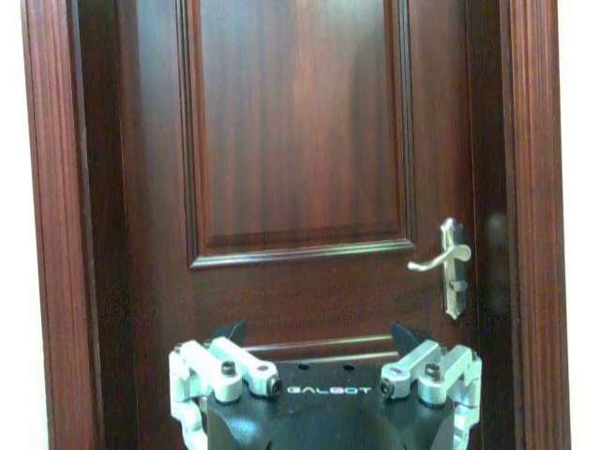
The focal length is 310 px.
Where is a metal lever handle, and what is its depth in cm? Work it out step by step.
Position in the image: (459, 252)
Endpoints: (408, 265), (471, 250)
Apparent size = sqrt((471 - 408)**2 + (265 - 250)**2) = 65 px
Physical size ~ 12.2 cm
Distance = focal length * physical size / apparent size = 310 * 12.2 / 65 = 58.2 cm
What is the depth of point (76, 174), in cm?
52.9
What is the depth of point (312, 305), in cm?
63.2
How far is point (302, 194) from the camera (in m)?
0.635
